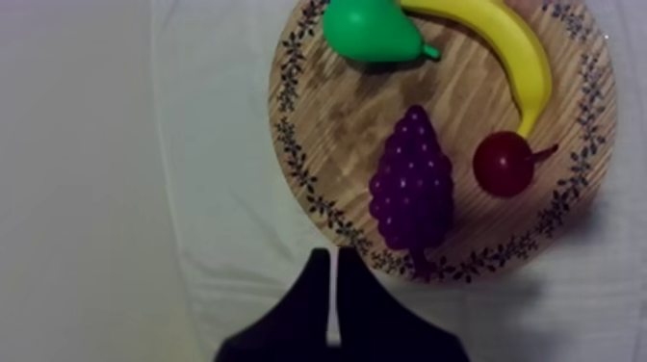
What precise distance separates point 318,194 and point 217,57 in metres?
0.213

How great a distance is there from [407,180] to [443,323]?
6.29 inches

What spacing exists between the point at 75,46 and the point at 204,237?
0.315 metres

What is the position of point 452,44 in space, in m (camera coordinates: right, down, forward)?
(0.111, -0.120, 0.293)

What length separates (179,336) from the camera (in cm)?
50.4

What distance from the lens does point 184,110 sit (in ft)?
1.521

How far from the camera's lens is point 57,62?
1.186 ft

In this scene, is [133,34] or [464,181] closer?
[464,181]

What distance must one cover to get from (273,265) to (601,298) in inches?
13.95

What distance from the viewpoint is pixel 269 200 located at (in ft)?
1.366

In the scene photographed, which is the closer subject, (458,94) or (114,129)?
(458,94)

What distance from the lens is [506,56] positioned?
0.245m

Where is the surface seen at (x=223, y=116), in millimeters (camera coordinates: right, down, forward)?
(-119, -80, 431)

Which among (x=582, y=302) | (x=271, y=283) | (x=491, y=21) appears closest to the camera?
(x=491, y=21)

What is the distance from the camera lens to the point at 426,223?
11.14 inches

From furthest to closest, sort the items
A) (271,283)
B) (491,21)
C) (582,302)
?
(271,283) > (582,302) > (491,21)

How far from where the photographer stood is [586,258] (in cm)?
26.1

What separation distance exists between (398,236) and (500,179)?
0.304 feet

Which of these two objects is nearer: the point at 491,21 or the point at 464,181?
the point at 491,21

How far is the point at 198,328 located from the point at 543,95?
0.545 meters

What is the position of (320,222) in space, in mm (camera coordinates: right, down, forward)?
(-3, 39, 374)

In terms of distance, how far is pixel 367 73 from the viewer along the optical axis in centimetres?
33.5

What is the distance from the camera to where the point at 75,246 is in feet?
1.254
